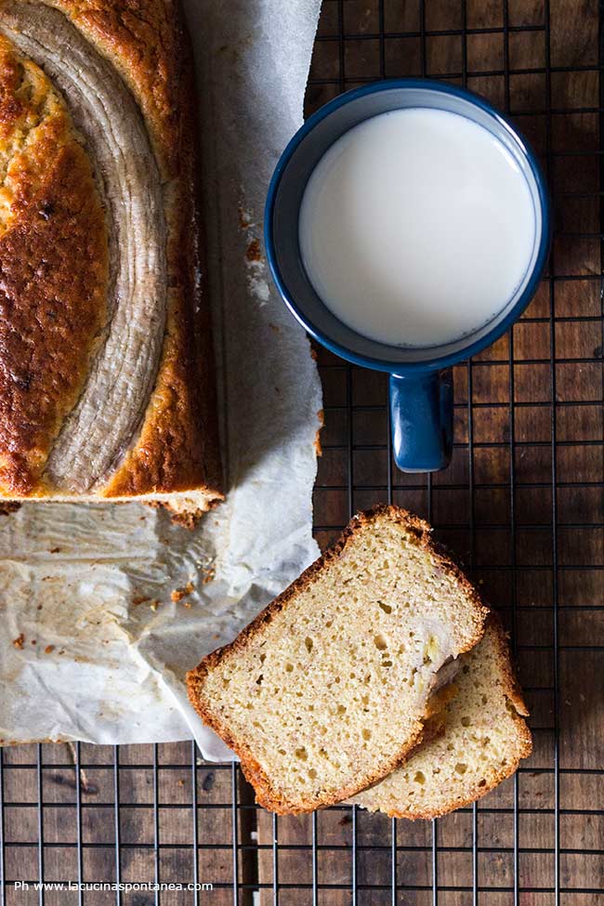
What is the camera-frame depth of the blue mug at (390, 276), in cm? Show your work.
Edge pixels: (405, 80), (408, 474)
Physical size across the view ≈ 12.6 cm
Apparent size = √((408 - 405)² + (474 - 80)²) = 394 px
Focal length ≈ 2110 px
Distance = focal length · physical size / apparent size = 2110 · 12.6 / 394 = 67.5 cm
